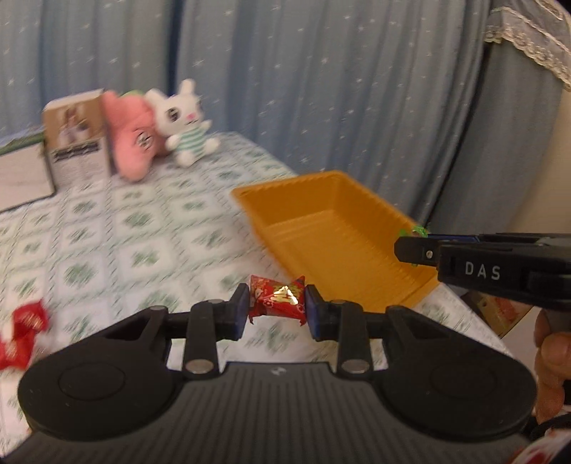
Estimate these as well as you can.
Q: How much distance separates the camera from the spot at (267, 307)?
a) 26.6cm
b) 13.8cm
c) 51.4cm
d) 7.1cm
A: b
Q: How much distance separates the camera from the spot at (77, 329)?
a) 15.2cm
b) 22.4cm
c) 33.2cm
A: b
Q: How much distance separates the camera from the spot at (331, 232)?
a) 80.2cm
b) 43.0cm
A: b
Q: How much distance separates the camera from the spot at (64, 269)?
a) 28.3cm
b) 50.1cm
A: a
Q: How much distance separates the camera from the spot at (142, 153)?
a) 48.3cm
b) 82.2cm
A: a
